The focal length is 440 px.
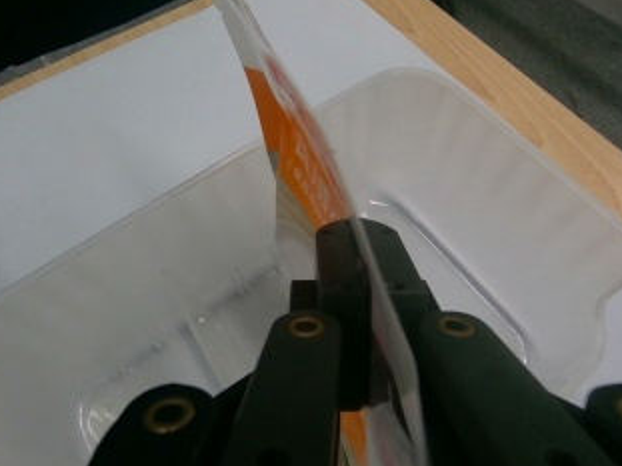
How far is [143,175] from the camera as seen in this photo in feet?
0.912

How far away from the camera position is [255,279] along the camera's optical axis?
0.796ft

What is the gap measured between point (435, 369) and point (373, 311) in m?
0.018

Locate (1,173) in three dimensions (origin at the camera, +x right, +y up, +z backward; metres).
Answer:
(-0.202, 0.039, -0.283)

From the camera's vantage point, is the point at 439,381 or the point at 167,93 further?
the point at 167,93

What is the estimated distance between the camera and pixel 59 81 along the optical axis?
1.044 feet

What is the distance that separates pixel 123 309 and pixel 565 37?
1.437 metres

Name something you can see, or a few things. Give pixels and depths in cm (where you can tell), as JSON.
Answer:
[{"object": "bin", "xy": [483, 181], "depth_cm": 19.9}, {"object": "bag", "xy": [297, 141]}]

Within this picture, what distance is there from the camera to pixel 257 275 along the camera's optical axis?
0.243 m

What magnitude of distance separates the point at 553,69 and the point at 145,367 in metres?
1.316

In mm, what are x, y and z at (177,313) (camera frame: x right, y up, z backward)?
(-68, -41, -222)

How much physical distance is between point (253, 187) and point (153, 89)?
6.77 inches

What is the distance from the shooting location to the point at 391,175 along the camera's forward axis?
262mm

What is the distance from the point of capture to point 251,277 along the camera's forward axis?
0.241 m

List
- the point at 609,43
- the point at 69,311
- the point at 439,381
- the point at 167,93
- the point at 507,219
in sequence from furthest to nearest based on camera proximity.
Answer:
1. the point at 609,43
2. the point at 167,93
3. the point at 507,219
4. the point at 69,311
5. the point at 439,381

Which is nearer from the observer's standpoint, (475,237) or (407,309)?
(407,309)

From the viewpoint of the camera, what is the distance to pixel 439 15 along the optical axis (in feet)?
1.196

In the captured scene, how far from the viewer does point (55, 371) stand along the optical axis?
19.4 cm
